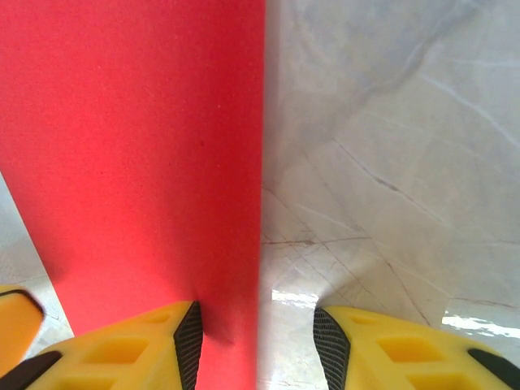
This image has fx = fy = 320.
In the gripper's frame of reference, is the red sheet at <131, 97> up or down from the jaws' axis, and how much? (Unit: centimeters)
up 6.0 centimeters
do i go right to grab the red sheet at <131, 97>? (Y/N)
N
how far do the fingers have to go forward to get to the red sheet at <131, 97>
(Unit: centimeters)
1.0 centimeters
